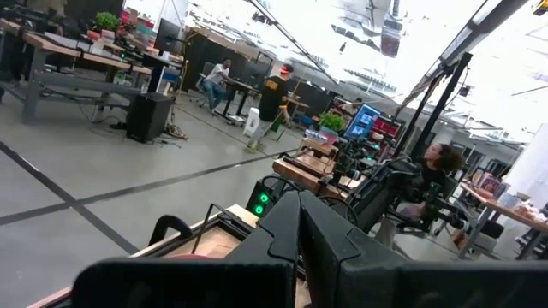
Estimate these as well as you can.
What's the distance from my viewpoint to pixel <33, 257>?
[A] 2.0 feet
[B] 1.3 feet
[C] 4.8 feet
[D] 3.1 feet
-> [C]
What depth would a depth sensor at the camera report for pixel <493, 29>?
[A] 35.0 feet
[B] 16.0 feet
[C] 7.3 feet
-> [C]
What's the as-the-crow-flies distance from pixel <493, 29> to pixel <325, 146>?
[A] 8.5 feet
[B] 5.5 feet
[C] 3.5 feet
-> [B]
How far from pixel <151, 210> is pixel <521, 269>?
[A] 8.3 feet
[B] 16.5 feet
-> [A]
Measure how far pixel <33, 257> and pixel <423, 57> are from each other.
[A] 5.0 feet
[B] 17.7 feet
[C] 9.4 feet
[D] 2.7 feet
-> [B]
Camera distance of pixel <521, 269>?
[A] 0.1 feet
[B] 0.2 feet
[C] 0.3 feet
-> [A]
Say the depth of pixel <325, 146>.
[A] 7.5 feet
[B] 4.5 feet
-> [A]
